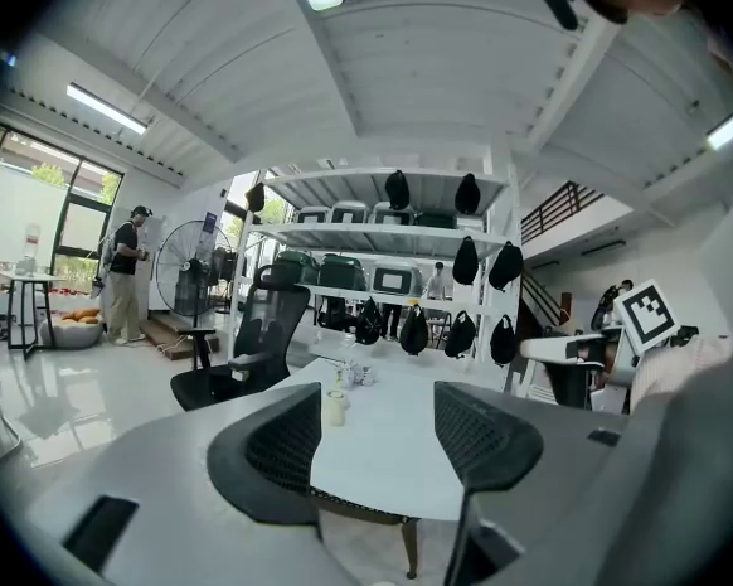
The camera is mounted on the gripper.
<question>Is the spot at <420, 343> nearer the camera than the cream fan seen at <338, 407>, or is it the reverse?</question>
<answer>the cream fan seen at <338, 407></answer>
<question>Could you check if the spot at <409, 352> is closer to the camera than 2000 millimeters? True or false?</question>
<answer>true</answer>
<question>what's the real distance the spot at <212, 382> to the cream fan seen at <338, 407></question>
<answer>806 millimeters</answer>
